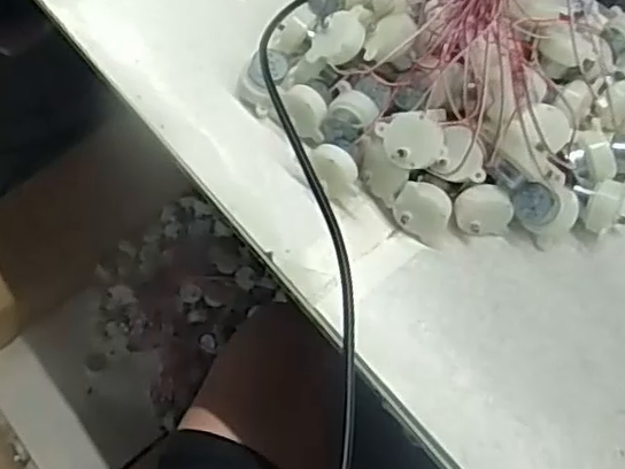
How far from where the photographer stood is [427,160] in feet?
1.36

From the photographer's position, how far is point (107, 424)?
100.8 cm

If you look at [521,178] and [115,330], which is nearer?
[521,178]

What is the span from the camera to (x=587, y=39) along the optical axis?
455 mm

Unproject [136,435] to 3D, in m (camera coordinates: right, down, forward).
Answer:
(-0.242, 0.269, 1.001)

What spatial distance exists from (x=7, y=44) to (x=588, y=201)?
3.507ft

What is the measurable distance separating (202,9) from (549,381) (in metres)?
0.33

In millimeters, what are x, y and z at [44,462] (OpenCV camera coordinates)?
(-368, 309, 1000)

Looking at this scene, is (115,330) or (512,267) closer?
(512,267)

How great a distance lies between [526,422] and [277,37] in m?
0.27

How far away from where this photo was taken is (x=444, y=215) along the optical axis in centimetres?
43.1

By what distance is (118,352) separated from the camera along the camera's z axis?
1.03 m

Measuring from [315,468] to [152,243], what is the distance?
527 mm

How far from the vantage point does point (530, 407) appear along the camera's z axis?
41.9cm

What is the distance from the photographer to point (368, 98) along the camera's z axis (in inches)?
17.58

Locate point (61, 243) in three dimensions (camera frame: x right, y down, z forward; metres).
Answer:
(-0.373, 0.012, 1.063)

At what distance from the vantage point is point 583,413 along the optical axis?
1.364ft

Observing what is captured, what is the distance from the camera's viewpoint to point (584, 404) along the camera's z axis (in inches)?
16.41

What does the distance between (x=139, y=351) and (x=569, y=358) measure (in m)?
0.72

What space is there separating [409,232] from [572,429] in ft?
0.44
